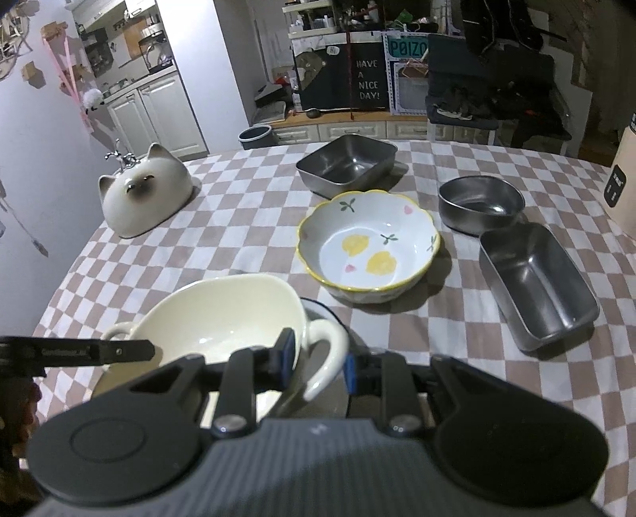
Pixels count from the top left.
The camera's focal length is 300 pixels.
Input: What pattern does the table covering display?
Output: The table covering displays a checkered pattern of white and brownish squares.
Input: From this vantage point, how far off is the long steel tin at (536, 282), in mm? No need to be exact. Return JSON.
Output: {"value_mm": 271}
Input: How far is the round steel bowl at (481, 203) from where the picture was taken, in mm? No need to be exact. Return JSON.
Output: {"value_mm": 350}
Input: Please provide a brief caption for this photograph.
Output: Gripper above a table of assorted dishes
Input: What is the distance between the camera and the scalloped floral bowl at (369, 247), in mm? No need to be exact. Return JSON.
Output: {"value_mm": 337}
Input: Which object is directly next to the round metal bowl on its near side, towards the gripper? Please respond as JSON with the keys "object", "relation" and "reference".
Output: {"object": "rectangular metal tin", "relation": "next to", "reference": "round metal bowl"}
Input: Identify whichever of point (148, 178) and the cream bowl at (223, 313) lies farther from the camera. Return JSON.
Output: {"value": "point (148, 178)"}
